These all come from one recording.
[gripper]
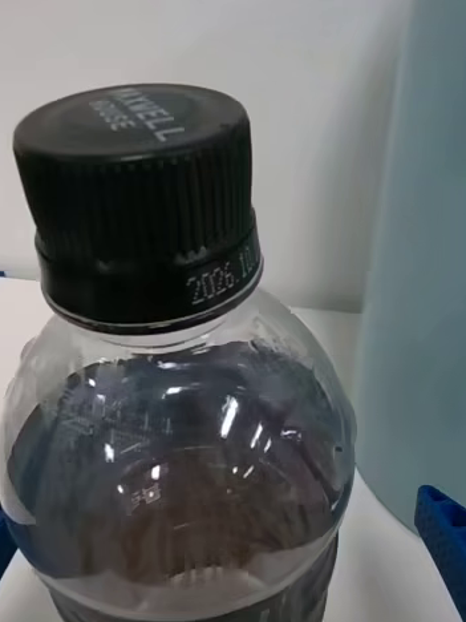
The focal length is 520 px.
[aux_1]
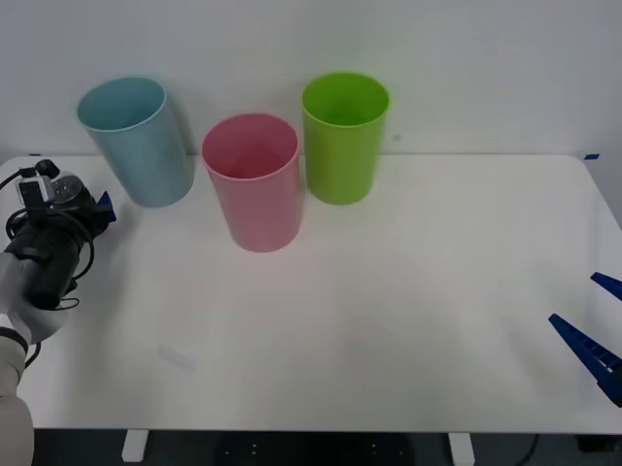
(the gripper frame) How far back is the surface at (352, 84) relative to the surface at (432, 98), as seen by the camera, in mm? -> Something like 130 millimetres.
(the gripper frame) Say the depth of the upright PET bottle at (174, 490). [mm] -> Somewhere near 81 millimetres.
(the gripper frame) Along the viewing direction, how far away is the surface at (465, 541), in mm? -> Its depth is about 113 millimetres.
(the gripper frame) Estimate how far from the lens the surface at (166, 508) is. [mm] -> I'd say 81 millimetres.
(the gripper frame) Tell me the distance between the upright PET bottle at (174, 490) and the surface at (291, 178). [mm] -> approx 247 millimetres
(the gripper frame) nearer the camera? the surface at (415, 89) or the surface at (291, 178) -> The surface at (415, 89) is the nearer one.
